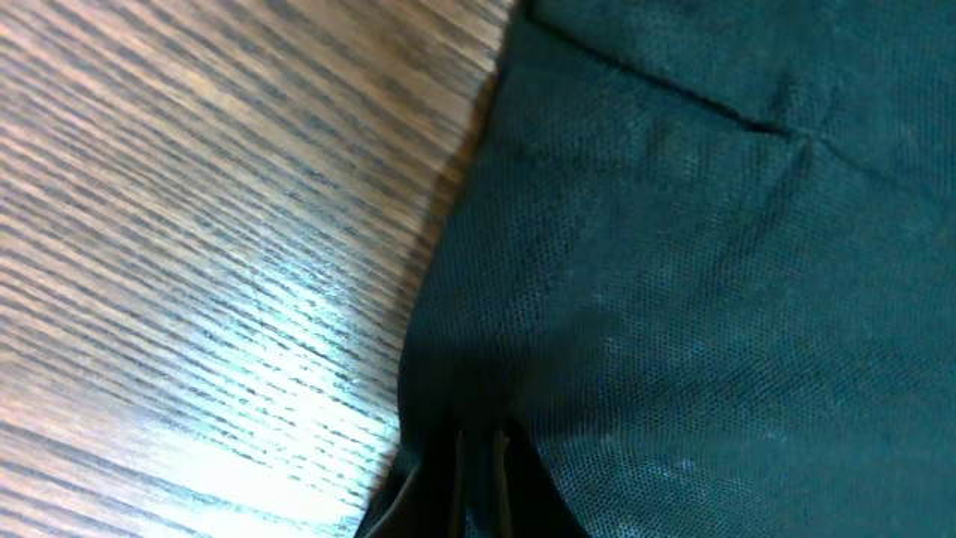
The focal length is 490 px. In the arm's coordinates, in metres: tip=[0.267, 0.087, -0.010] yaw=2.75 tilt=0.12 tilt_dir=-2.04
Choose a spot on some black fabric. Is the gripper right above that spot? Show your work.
Black fabric: at (684, 308)
Going straight down, the gripper lands at: (474, 426)
Error right in the picture: about 0.040 m
Error up in the picture: about 0.027 m
Picture right, in the arm's axes = (cos(yaw), sin(yaw)) = (cos(2.75), sin(2.75)) = (-0.924, 0.382)
Picture up, in the arm's axes = (-sin(yaw), cos(yaw)) = (-0.382, -0.924)
Move = error right * picture right + error up * picture up = 0.040 * (-0.924, 0.382) + 0.027 * (-0.382, -0.924) = (-0.047, -0.010) m
Target = tip + move = (0.267, 0.087) + (-0.047, -0.010) = (0.220, 0.077) m
Length of the move = sqrt((-0.047)^2 + (-0.010)^2) = 0.048 m
Lined up (within 0.02 m)? 0.048 >= 0.02, so no
